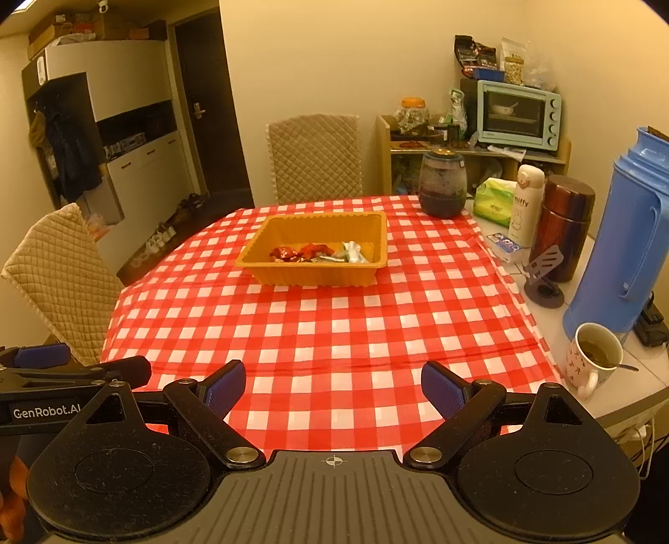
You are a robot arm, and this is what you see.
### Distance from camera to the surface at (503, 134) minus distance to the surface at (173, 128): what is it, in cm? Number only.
-156.4

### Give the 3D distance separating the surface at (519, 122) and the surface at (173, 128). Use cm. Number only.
318.7

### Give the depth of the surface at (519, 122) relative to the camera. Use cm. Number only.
111.9

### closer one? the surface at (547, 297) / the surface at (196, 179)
surface at (547, 297)

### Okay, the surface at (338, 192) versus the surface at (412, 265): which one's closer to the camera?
surface at (412, 265)

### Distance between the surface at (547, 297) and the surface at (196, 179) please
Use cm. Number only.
353.1

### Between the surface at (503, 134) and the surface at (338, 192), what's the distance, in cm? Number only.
84.5

